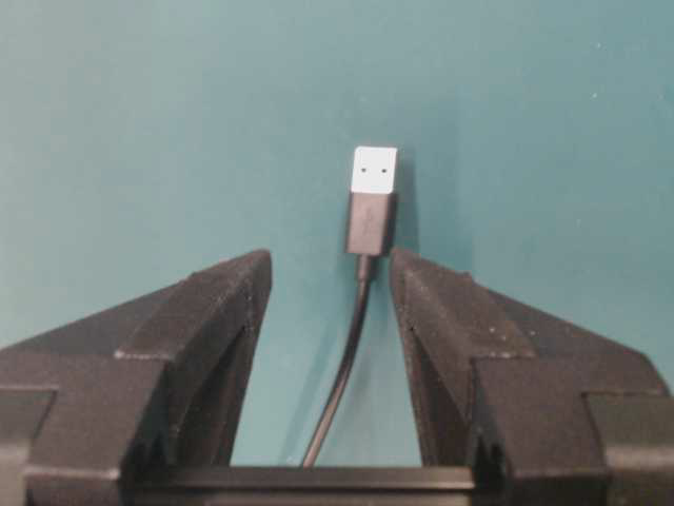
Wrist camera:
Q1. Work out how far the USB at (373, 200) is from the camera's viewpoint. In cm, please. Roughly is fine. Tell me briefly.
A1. 18 centimeters or so.

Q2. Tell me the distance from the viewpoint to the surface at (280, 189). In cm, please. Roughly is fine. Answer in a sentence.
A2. Its depth is about 19 centimeters.

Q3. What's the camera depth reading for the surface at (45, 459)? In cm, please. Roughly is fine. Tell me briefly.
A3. Maybe 7 centimeters.

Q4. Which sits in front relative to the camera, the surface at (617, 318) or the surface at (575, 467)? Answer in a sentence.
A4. The surface at (575, 467) is the nearer one.

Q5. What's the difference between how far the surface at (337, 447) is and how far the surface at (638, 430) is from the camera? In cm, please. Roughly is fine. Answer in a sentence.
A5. The gap is 13 centimeters.

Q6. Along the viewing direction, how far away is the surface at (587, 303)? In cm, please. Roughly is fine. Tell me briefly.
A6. 20 centimeters from the camera.

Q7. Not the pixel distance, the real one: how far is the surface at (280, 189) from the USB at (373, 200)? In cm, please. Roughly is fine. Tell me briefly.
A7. Straight line: 3 centimeters.

